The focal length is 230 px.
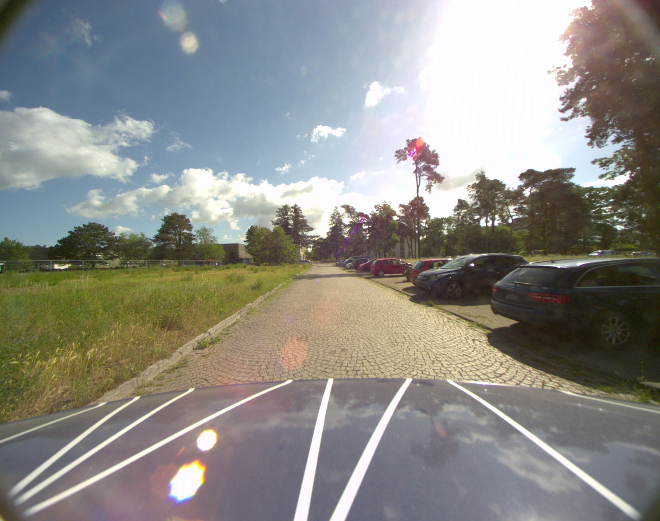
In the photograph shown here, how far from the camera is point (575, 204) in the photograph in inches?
1814

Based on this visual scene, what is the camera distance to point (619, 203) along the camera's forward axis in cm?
1724

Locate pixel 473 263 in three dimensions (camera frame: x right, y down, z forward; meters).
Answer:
(5.20, 0.03, 8.47)

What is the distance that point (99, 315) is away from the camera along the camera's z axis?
578 cm

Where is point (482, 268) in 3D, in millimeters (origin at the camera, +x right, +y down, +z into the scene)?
(6477, 213, 9894)

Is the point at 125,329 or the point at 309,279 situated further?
the point at 309,279

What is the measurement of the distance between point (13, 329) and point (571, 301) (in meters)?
10.0

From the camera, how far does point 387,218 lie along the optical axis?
71.3 m

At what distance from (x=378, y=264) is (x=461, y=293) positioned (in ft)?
34.5

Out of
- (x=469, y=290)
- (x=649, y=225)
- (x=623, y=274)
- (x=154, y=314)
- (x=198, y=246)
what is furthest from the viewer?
(x=198, y=246)

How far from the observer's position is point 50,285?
16.7 metres

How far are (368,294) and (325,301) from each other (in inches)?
89.2

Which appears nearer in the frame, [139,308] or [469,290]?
[139,308]

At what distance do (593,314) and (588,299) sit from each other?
0.24 metres

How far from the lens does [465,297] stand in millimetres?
9175

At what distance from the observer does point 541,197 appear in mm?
46648

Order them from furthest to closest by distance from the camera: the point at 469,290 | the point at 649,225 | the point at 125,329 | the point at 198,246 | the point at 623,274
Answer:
the point at 198,246 > the point at 649,225 > the point at 469,290 > the point at 125,329 > the point at 623,274

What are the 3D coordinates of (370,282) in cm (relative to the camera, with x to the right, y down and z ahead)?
(263, 130, 1557)

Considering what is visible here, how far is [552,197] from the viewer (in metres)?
45.4

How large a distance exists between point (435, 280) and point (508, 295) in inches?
156

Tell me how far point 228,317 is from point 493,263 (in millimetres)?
9147

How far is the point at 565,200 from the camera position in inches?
2039

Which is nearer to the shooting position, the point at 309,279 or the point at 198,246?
the point at 309,279
